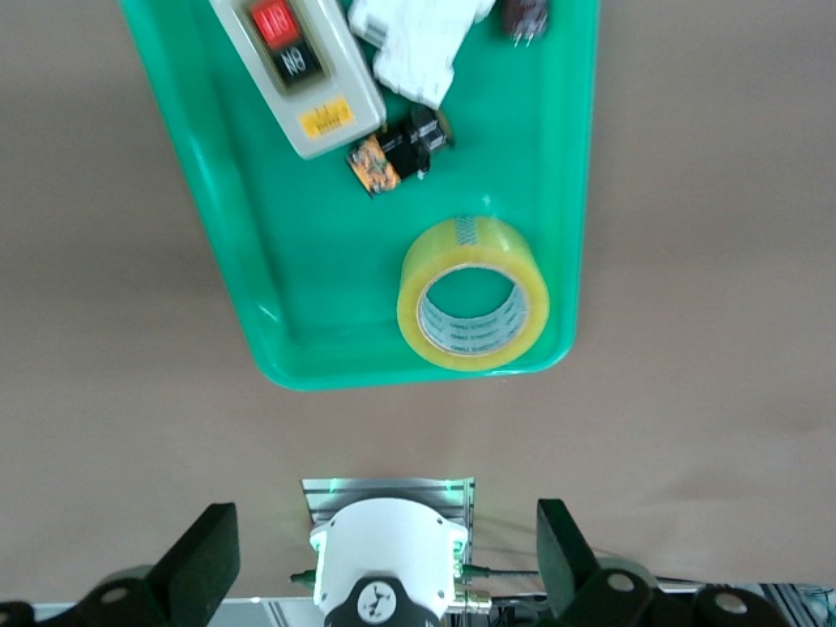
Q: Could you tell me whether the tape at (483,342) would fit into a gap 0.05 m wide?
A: No
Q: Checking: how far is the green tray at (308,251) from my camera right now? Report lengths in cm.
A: Approximately 39 cm
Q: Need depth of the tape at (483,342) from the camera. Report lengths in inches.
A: Approximately 16 in
